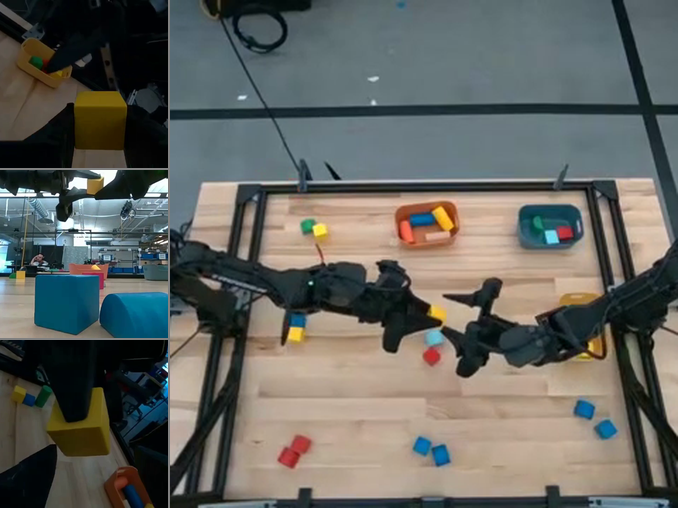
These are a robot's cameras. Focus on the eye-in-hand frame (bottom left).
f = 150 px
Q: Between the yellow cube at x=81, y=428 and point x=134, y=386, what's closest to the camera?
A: the yellow cube at x=81, y=428
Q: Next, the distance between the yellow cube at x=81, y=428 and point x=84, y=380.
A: 2.6 centimeters
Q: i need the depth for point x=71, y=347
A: 8.7 centimeters
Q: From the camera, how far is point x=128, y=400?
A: 374.7 centimeters
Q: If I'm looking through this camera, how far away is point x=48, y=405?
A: 49.8 centimeters
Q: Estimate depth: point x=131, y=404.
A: 367.0 centimeters
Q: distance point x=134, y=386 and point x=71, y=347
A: 381.8 centimeters
